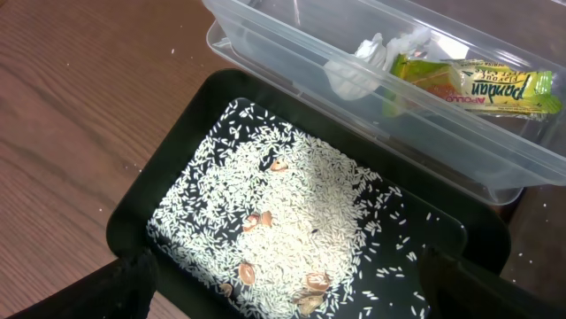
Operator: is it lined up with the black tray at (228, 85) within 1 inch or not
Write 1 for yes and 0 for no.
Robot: 0
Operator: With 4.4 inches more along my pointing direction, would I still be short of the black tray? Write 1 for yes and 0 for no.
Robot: 1
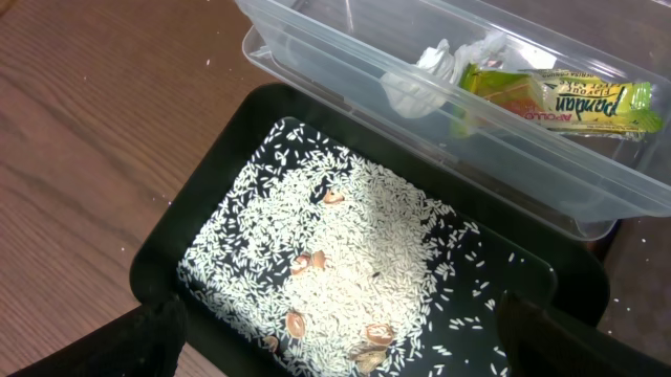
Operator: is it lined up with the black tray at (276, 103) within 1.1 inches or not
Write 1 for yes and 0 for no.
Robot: 0
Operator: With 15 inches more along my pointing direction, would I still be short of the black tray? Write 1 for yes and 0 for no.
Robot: 0
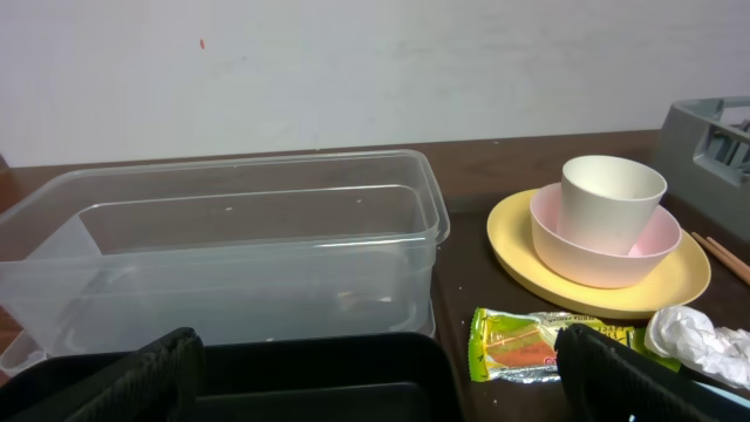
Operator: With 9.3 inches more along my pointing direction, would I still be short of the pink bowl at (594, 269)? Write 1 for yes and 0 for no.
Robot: 0
